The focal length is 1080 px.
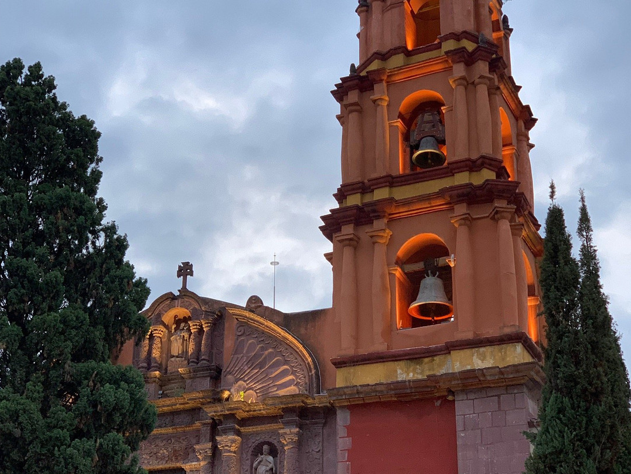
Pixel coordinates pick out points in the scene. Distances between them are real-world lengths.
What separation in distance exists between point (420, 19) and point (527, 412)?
8417 millimetres

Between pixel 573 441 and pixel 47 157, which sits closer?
pixel 573 441

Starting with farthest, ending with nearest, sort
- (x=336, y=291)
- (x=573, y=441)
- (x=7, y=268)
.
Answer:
(x=336, y=291)
(x=7, y=268)
(x=573, y=441)

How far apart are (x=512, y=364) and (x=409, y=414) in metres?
1.72

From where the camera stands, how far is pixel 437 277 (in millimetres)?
16704

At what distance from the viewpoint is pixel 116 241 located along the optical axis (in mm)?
14577

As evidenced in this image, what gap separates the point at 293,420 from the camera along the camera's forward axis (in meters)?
17.6

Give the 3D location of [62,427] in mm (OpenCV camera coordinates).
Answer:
(-3010, 2267, 12835)

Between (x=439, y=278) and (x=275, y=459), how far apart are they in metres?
4.08

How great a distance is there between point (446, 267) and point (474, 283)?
1.34 metres

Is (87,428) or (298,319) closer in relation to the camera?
(87,428)

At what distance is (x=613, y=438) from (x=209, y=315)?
9.12 meters

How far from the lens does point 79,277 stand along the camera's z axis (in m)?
14.2

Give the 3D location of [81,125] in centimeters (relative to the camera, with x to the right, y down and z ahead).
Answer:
(-330, -157, 1519)

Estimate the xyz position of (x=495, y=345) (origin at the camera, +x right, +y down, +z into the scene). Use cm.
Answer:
(256, 154, 1528)

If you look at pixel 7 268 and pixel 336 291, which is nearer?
pixel 7 268

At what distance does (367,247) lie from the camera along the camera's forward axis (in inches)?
674

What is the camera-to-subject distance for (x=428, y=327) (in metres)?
16.1

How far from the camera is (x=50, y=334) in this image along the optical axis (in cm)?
1323

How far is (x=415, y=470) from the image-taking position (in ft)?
49.8

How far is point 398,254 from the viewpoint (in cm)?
1688

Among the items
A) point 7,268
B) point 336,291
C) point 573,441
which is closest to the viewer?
point 573,441

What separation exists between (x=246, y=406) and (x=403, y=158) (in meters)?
4.88
